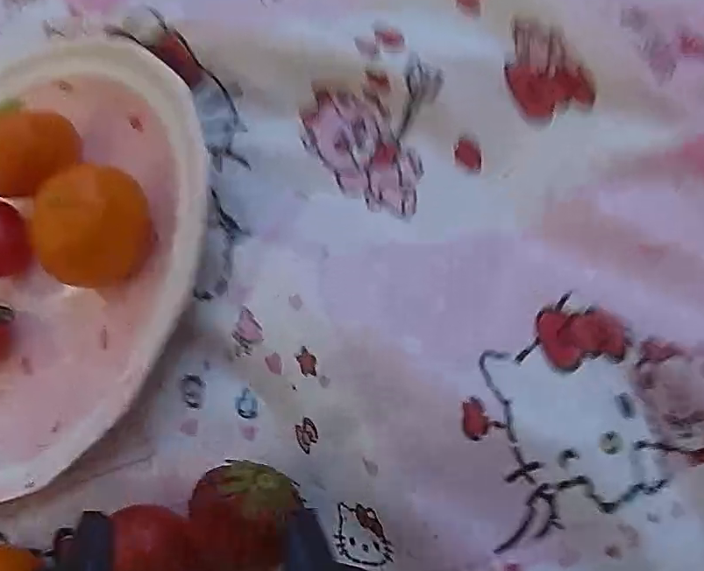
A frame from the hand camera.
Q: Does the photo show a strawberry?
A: yes
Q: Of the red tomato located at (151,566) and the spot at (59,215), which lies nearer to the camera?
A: the red tomato located at (151,566)
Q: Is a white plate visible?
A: yes
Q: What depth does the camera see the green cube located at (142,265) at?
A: I don't see the green cube anywhere in the frame.
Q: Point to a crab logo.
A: No crab logo in view, so I can't say.
